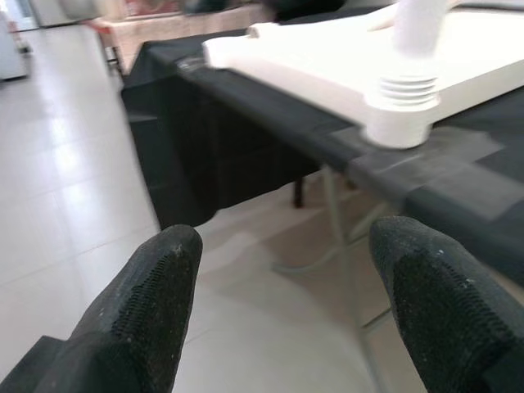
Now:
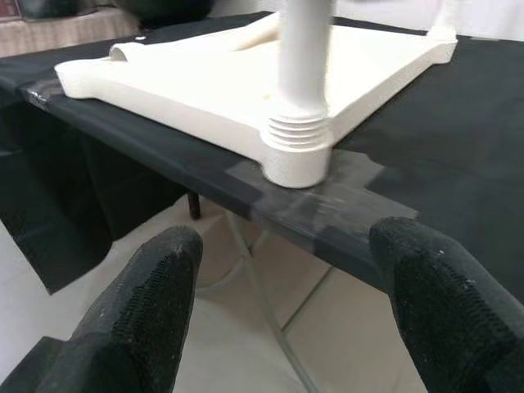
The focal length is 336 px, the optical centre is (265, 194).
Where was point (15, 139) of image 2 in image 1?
[162, 108]
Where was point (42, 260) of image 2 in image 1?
[166, 212]
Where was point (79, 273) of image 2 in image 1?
hidden
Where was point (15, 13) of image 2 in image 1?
[178, 9]
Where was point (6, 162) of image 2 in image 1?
[154, 126]
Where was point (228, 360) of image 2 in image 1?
[303, 339]
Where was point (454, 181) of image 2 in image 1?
out of view
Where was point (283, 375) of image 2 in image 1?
[355, 369]
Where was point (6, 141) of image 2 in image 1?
[157, 108]
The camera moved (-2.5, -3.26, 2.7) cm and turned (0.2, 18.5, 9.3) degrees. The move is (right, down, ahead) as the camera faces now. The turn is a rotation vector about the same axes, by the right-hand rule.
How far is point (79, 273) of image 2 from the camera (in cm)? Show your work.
Match in image 1: hidden, so can't triangulate
Depth ≈ 83.6 cm
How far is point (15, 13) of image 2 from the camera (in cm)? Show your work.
Match in image 1: (178, 9)
Lens distortion: small
Corrected for the turn = (178, 9) rotated by (-0.2, -18.5, -9.3) degrees = (11, 8)
Shift in y = 8 - 13 = -5 px, too small to triangulate
Depth ≈ 86.6 cm
